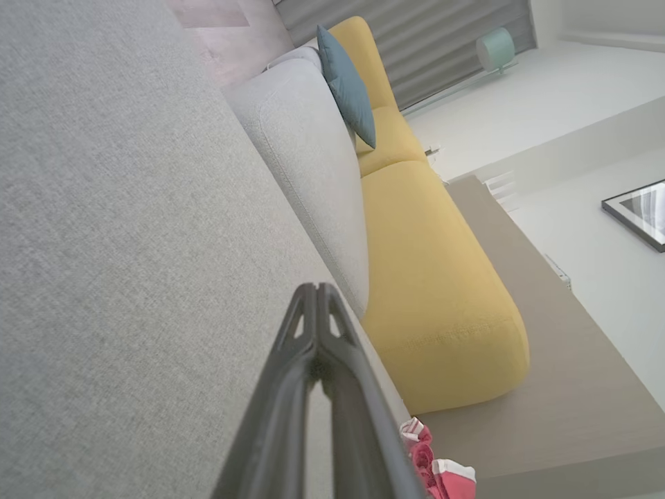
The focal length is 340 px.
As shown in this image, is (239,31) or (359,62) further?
(359,62)

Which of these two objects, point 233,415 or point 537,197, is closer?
point 233,415

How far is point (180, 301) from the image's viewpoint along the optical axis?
0.200 metres

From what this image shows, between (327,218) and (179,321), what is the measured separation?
0.544 meters

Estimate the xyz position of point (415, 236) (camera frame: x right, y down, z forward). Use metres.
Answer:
(0.268, -0.041, 1.121)

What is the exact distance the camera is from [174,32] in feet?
1.126

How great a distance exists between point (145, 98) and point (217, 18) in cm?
170.1

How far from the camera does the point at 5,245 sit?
0.126 m

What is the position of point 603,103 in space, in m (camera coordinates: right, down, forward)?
(1.521, -0.821, 1.950)

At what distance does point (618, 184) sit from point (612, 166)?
197 millimetres

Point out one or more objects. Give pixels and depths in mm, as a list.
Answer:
- blue pillow (349,86): 1642 mm
- garment (435,468): 452 mm

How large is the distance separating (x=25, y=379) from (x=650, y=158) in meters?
2.563

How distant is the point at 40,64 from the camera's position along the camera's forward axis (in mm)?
169

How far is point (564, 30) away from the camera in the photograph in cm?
329.4

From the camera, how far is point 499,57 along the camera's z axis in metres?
2.924

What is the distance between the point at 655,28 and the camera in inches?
91.13

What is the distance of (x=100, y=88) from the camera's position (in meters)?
0.202

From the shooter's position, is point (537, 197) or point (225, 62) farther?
point (537, 197)
